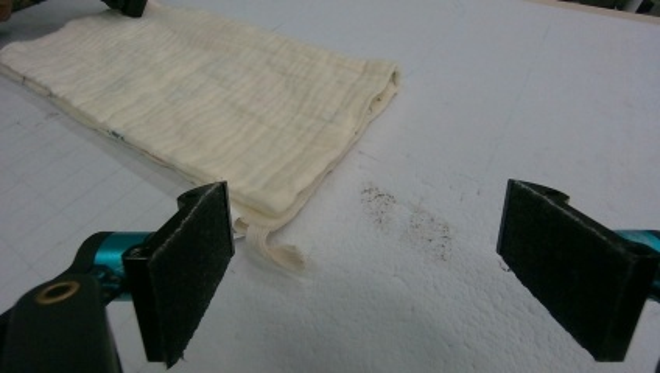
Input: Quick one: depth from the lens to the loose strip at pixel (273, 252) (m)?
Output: 0.151
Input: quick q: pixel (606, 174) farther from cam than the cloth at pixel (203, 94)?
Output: No.
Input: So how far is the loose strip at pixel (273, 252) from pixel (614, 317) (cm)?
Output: 11.8
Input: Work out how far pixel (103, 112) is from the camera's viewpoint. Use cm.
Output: 21.8
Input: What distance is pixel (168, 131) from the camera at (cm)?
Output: 20.7
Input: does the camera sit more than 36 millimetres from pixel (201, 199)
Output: Yes.
